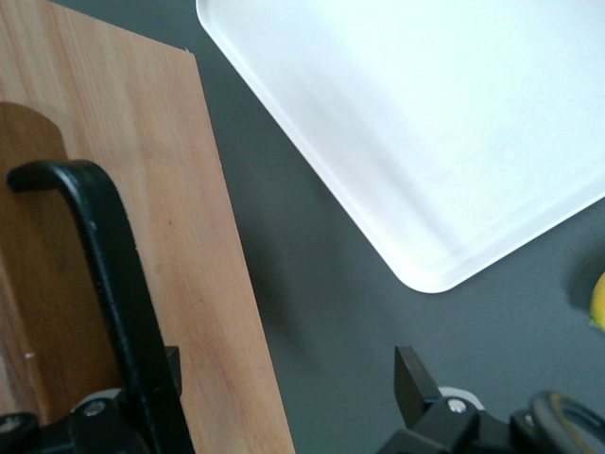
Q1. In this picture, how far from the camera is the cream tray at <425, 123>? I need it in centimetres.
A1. 30.4

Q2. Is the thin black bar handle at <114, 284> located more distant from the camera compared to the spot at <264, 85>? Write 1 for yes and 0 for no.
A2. 0

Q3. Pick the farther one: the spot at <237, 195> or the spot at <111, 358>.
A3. spot at <237, 195>

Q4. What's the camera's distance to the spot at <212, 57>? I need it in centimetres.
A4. 38.0

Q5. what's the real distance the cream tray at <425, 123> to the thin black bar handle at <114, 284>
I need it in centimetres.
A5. 27.4

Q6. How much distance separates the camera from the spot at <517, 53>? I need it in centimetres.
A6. 26.7

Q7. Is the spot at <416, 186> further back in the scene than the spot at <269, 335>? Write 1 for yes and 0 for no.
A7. 0

